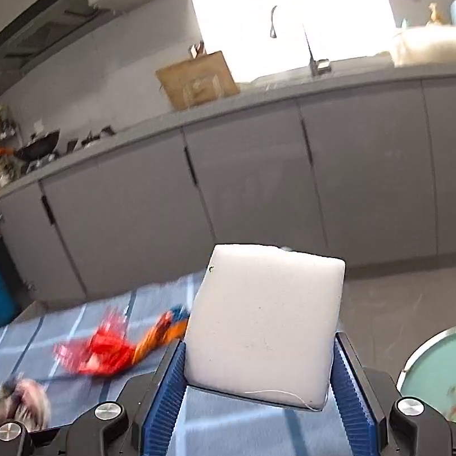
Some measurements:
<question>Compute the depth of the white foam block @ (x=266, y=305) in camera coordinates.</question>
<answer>12.0 cm</answer>
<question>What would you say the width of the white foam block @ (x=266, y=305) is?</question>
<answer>5.0 cm</answer>
